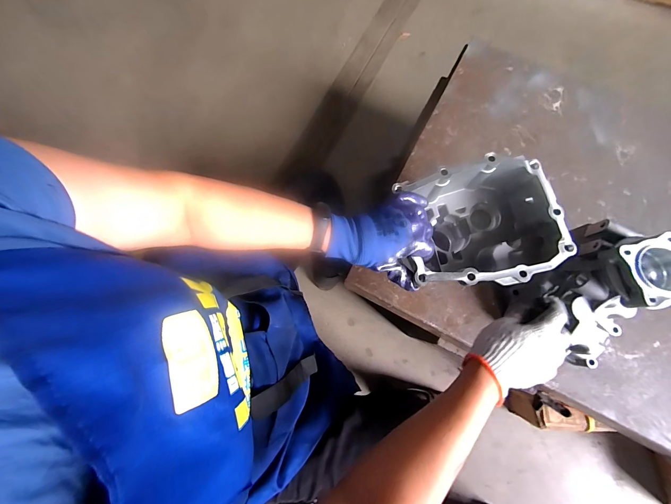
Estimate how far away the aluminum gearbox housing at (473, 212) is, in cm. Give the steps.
Endpoints: (393, 191), (554, 191)
Physical size ≈ 26.7 cm
Size in the image = 554 − 393 = 161 px
Focal length ≈ 300 px
Distance from the camera = focal length × physical size ÷ size in the image = 300 × 26.7 ÷ 161 = 49.8 cm
